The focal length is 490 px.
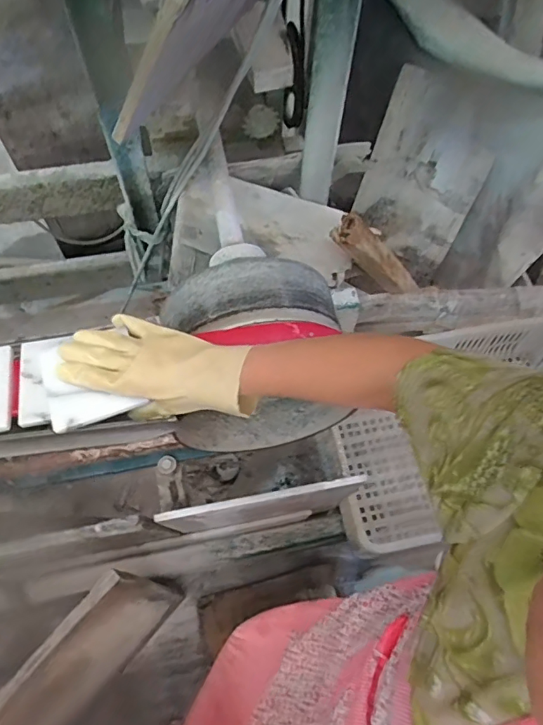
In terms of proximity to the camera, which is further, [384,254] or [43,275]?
[43,275]

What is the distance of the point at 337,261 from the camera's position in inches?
41.15

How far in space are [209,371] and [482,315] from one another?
0.911m

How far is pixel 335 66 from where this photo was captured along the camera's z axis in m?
0.762

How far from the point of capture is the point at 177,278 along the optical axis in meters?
0.900

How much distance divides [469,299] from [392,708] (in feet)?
3.096

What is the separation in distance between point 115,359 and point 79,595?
0.696m

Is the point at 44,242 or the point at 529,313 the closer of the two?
the point at 529,313

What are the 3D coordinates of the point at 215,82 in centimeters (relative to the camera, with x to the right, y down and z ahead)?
(-10.1, -50.5, 88.7)

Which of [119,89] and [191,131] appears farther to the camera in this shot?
[191,131]

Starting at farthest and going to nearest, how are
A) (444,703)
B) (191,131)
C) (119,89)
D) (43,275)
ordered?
1. (43,275)
2. (191,131)
3. (119,89)
4. (444,703)

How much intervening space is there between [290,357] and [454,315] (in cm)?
83.7

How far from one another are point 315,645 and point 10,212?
1.062m

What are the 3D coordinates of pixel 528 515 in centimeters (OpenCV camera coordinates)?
(12.8, 7.6, 24.5)

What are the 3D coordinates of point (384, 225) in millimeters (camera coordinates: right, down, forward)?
(344, -415, 1492)

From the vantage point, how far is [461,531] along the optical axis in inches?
11.73

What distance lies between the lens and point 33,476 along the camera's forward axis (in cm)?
76.6

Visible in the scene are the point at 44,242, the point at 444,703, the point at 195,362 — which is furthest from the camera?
the point at 44,242

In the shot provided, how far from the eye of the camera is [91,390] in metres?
0.526

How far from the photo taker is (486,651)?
0.256 metres

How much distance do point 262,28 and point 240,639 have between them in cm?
87.9

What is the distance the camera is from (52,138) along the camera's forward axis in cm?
119.6

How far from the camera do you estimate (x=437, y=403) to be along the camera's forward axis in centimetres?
34.0
